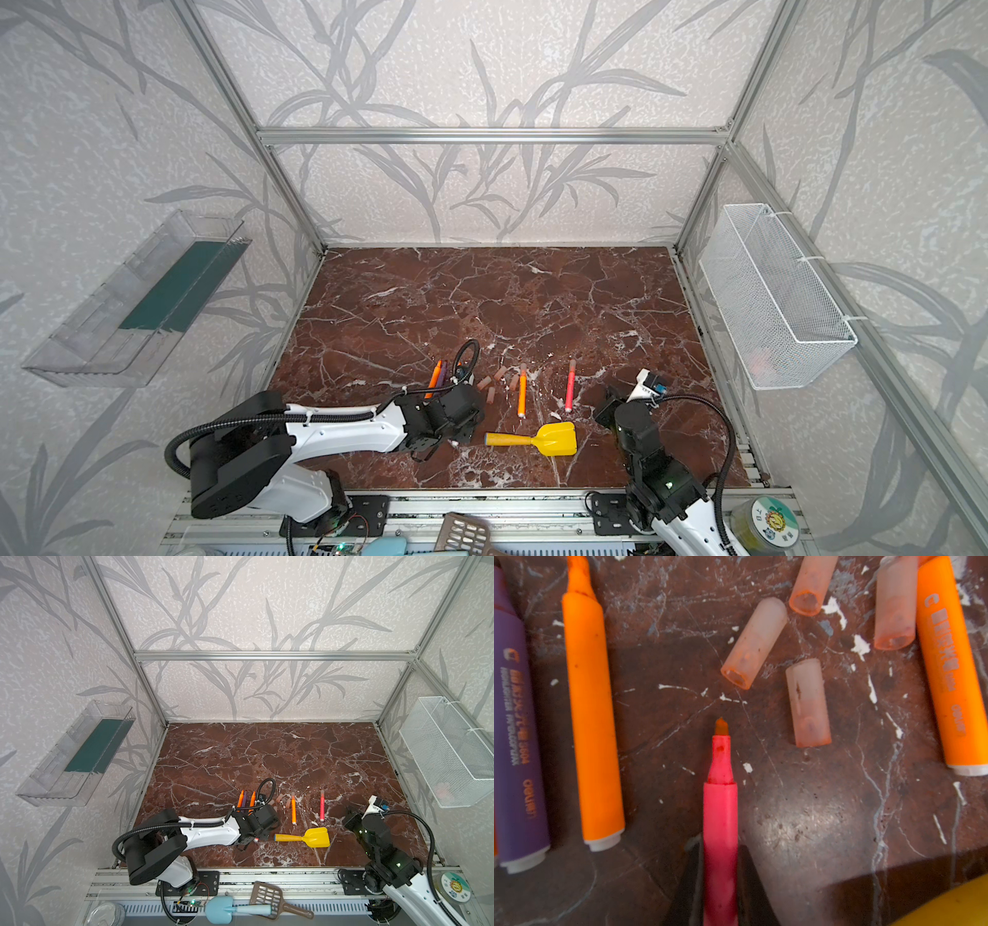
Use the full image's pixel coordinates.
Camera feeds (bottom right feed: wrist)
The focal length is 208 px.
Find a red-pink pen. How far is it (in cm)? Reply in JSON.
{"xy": [720, 812], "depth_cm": 8.1}
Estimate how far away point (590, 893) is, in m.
0.094
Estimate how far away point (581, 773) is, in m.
0.083
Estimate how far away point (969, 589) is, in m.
0.114
